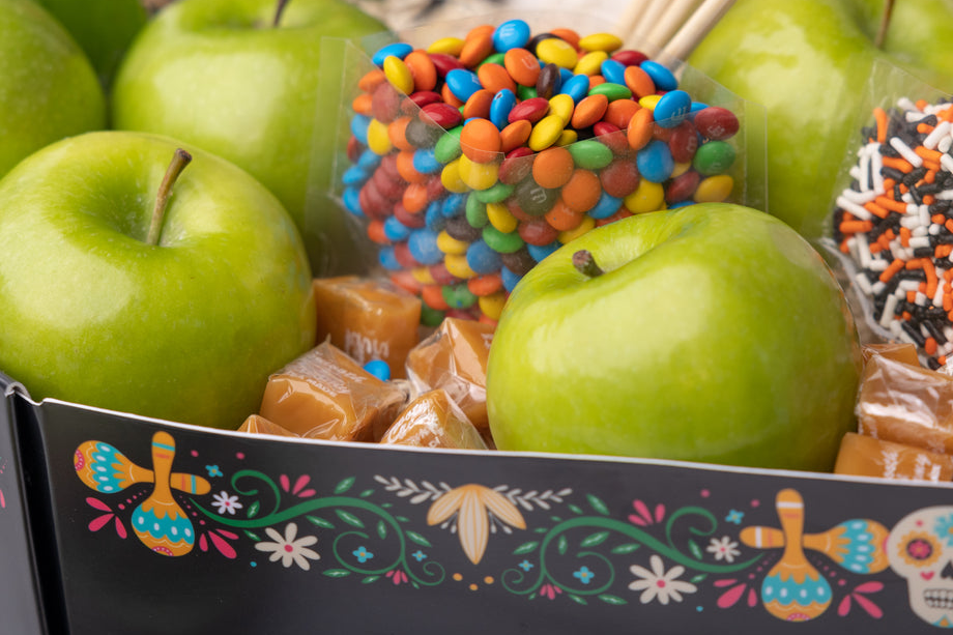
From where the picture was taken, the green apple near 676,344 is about thirty-three centimetres away.
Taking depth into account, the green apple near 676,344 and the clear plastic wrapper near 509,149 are six centimetres apart.
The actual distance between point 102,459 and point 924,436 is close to sixteen centimetres.
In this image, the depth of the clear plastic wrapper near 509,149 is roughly thirty-seven centimetres.
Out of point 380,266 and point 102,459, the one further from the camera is point 380,266.
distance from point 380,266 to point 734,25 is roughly ten centimetres
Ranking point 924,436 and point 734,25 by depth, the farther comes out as point 734,25.
